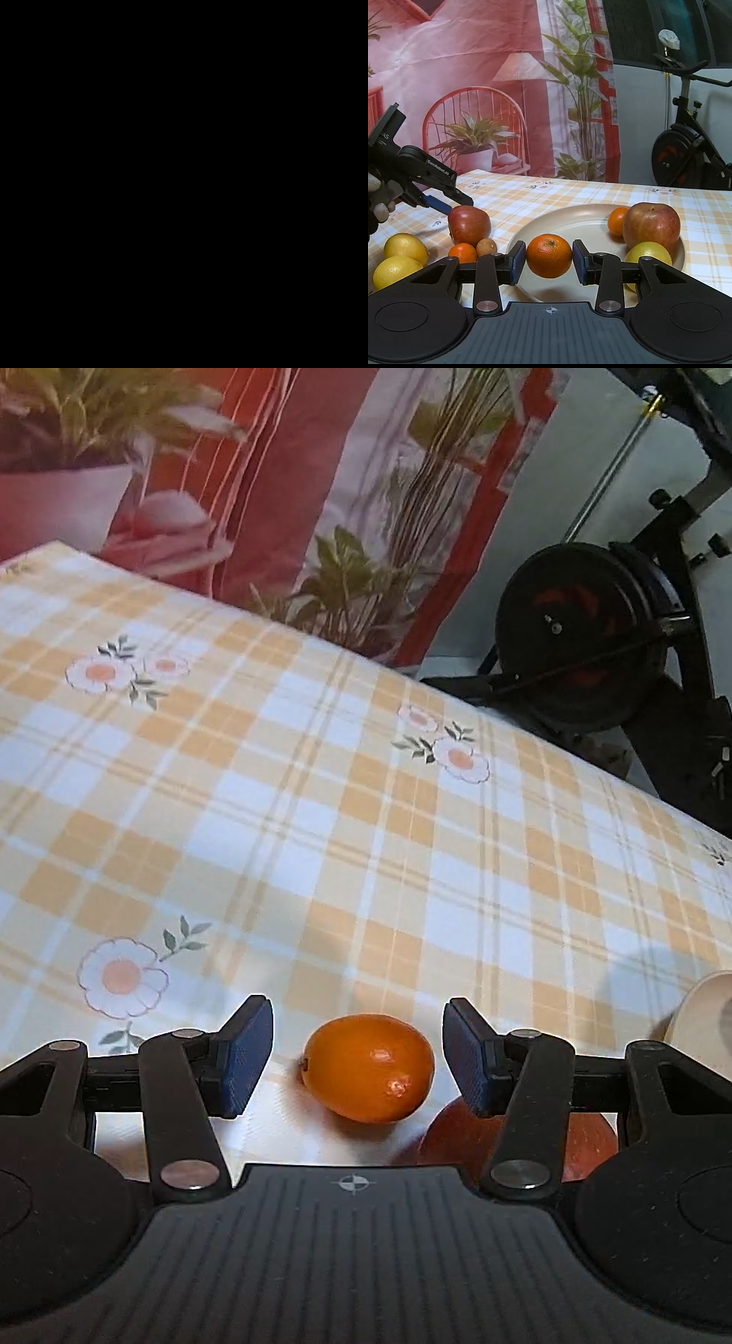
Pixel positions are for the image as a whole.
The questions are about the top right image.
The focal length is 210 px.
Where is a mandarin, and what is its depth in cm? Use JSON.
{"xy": [548, 256], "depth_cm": 12.5}
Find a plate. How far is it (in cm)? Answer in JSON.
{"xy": [547, 215], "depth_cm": 28.8}
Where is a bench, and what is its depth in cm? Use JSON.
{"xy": [712, 224], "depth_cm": 24.5}
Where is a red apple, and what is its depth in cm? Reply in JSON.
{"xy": [468, 227], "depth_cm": 24.1}
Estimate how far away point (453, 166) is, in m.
0.720
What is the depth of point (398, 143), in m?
0.591
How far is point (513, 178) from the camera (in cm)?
56.8
